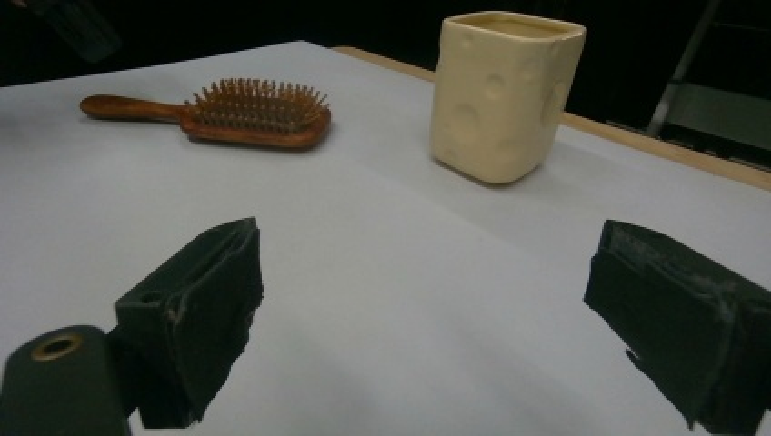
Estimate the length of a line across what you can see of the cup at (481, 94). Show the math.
Real span ≈ 9.7 cm
Edge pixels: (435, 87), (562, 108)
Span in the image = √((562 − 435)² + (108 − 87)²) = 129 px
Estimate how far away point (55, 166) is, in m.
0.310
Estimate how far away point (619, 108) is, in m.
1.509
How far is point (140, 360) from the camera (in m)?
0.062
